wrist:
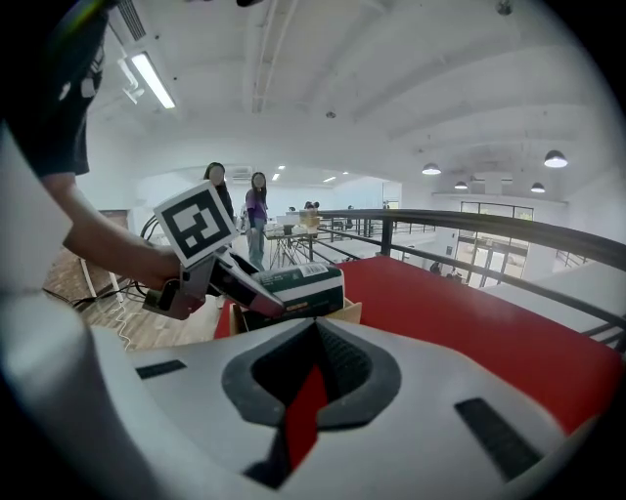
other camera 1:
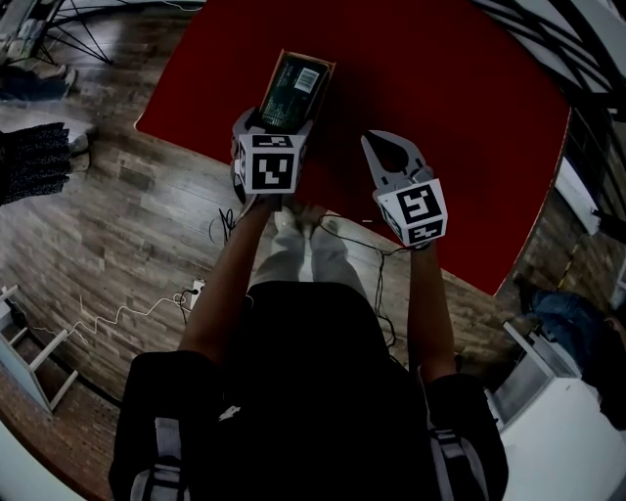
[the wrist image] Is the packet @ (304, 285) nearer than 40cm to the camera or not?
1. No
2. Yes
2
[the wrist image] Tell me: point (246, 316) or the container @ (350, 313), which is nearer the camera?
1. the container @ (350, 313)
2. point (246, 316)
2
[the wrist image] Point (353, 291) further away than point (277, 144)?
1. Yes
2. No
2
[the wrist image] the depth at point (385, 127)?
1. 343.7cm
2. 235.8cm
1
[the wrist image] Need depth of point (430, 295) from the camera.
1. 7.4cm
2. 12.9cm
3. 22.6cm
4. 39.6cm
4
